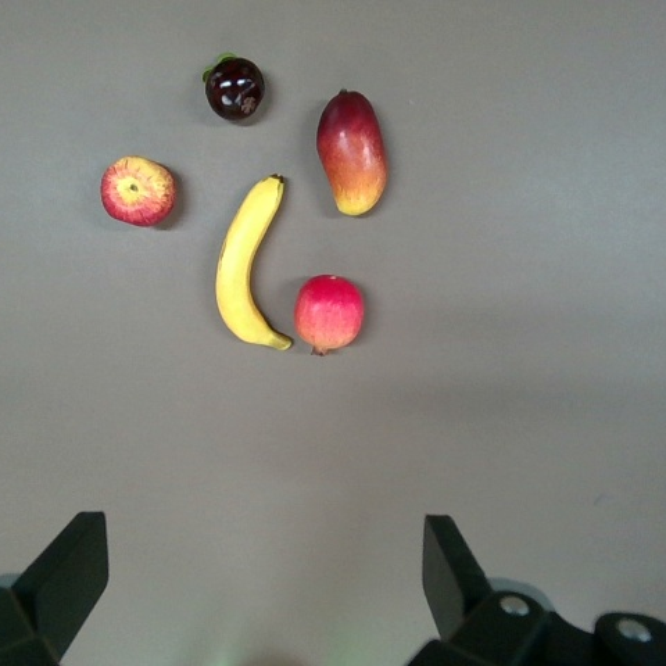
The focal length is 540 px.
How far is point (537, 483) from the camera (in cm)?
65.0
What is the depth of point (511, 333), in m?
0.617
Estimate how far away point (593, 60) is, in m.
0.560
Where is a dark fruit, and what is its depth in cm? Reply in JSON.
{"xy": [233, 82], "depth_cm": 53.5}
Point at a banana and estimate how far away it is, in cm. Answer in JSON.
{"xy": [236, 305], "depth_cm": 58.5}
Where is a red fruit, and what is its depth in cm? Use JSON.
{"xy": [329, 311], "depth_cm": 55.2}
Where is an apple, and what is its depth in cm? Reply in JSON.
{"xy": [138, 190], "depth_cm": 54.2}
